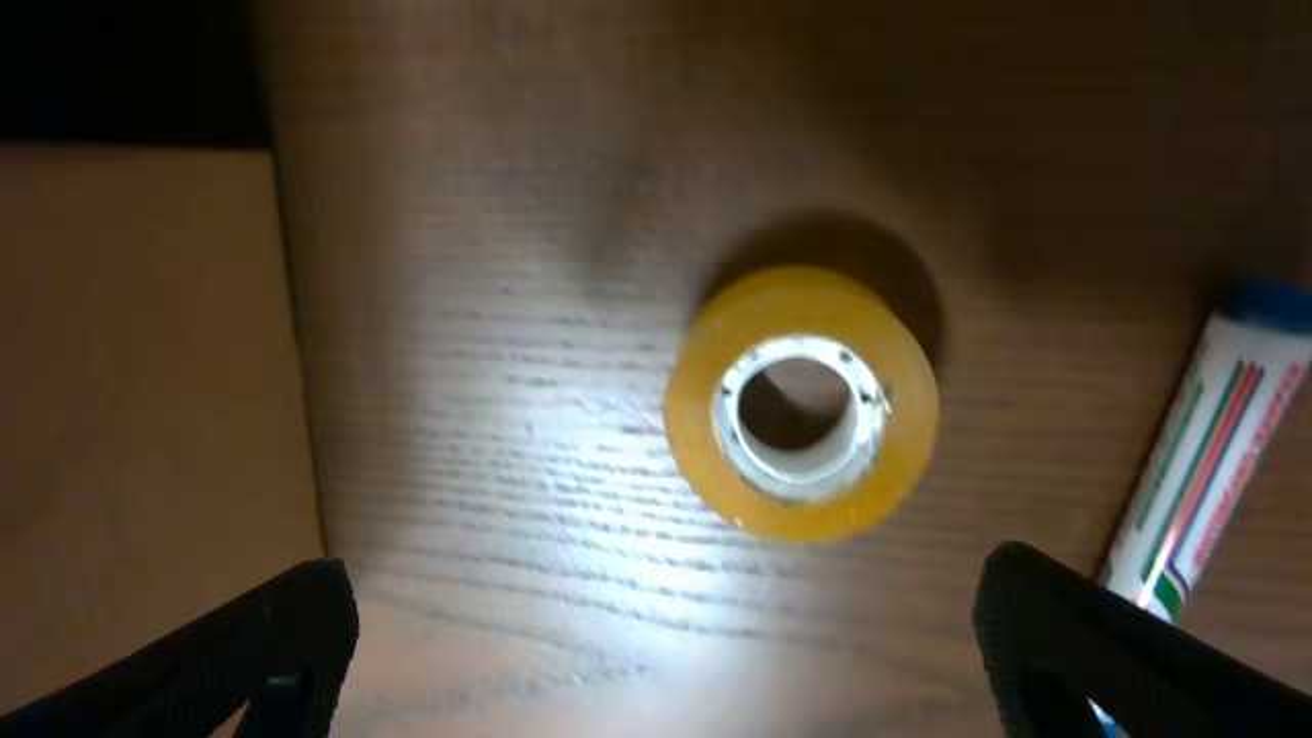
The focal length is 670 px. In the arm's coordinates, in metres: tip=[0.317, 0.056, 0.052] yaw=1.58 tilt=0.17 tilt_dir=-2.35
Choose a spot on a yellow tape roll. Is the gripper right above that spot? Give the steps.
Yellow tape roll: at (790, 314)
Spot straight below the gripper: (678, 464)
Error right in the picture ≈ 0.021 m
Error up in the picture ≈ 0.033 m
Picture right, in the arm's axes = (cos(yaw), sin(yaw)) = (cos(1.58), sin(1.58)) = (-0.009, 1.000)
Picture up, in the arm's axes = (-sin(yaw), cos(yaw)) = (-1.000, -0.009)
Move = error right × picture right + error up × picture up = 0.021 × (-0.009, 1.000) + 0.033 × (-1.000, -0.009) = (-0.033, 0.021) m
Target = tip + move = (0.317, 0.056) + (-0.033, 0.021) = (0.284, 0.077) m
Length of the move = √((-0.033)² + 0.021²) = 0.039 m
Lined up (within 0.02 m)? 0.039 ≥ 0.02, so no
